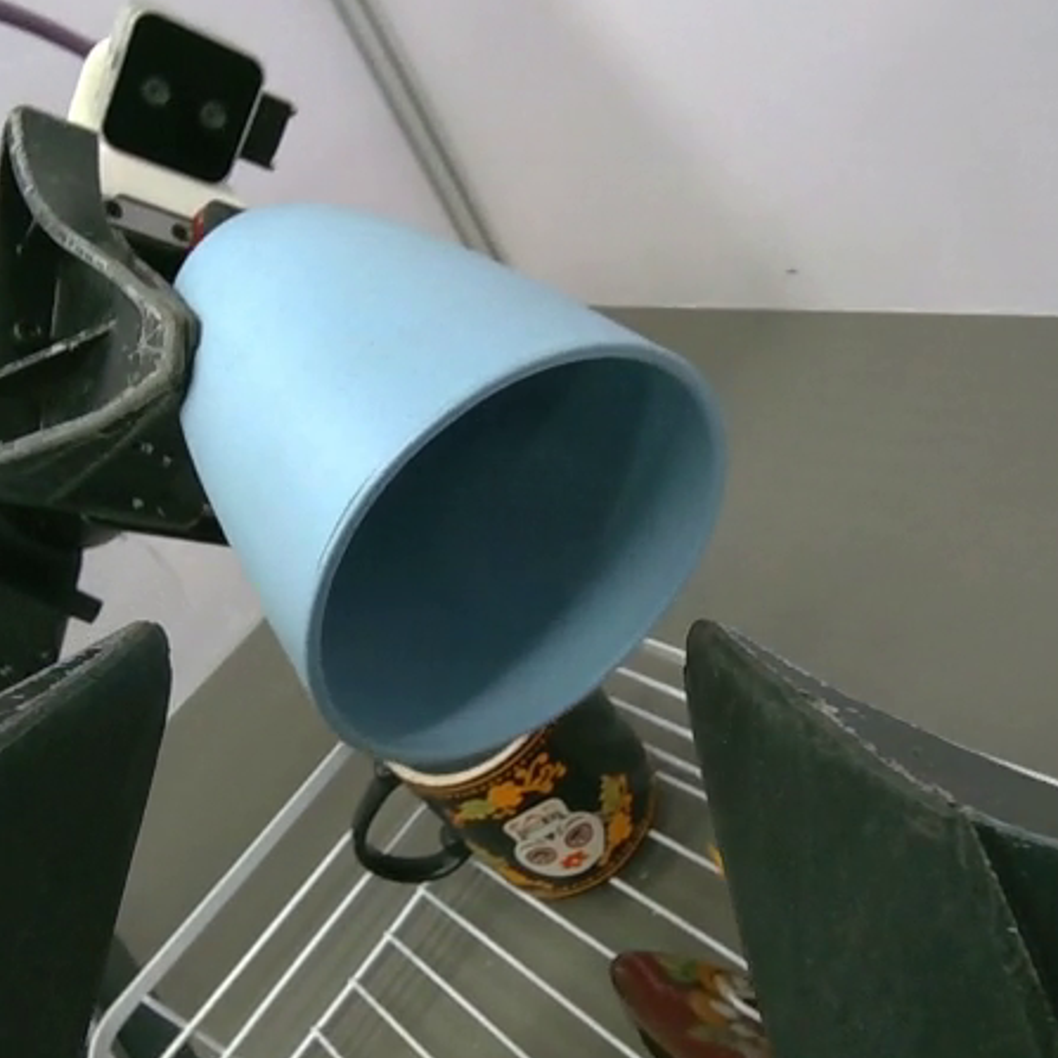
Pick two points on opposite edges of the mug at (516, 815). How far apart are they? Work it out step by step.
True size ≈ 15.6 cm
Opposite edges: (364, 865), (652, 771)
Size in the image = sqrt((652 - 364)^2 + (865 - 771)^2) = 303 px
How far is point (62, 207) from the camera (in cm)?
21.0
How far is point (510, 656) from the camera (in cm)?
17.4
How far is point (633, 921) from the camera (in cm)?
46.1
